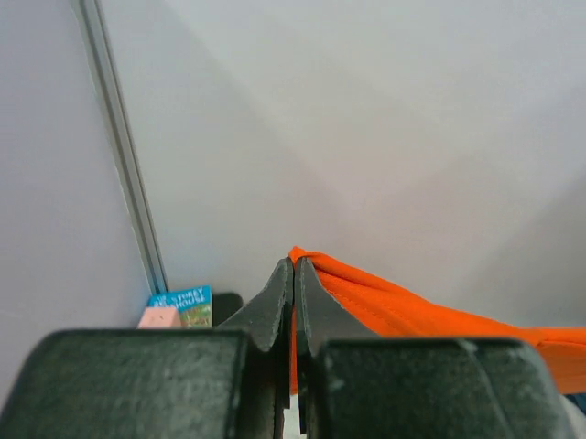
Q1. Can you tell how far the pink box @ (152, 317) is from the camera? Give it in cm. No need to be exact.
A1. 65

